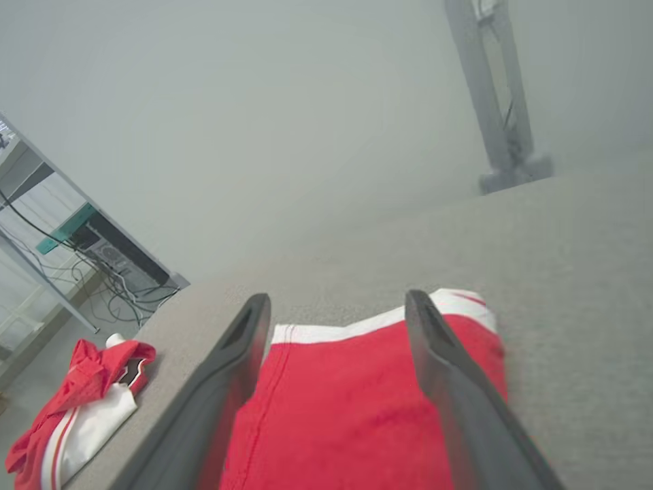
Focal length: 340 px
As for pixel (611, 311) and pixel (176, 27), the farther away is pixel (176, 27).
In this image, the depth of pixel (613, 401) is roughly 6 inches.
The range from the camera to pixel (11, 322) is 60 inches.
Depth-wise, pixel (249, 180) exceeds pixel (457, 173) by 5 inches.
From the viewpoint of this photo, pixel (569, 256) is 8 inches away.
